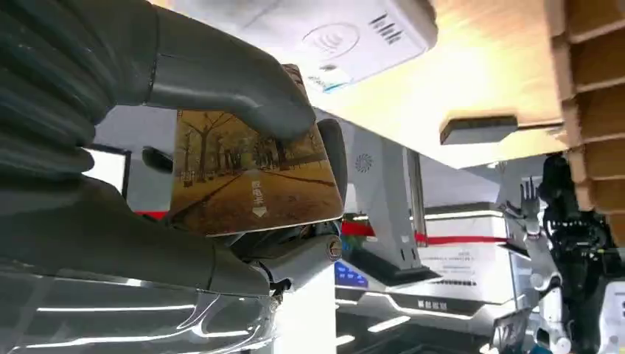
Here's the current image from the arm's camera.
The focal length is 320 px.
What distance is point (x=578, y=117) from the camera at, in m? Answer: approx. 0.11 m
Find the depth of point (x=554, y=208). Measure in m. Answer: approx. 1.69 m
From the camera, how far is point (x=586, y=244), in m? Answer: approx. 1.59 m
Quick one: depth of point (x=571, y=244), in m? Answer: approx. 1.63 m
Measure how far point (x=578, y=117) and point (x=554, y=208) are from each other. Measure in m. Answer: approx. 1.99 m
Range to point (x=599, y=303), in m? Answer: approx. 1.51 m
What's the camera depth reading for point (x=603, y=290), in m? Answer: approx. 1.52 m
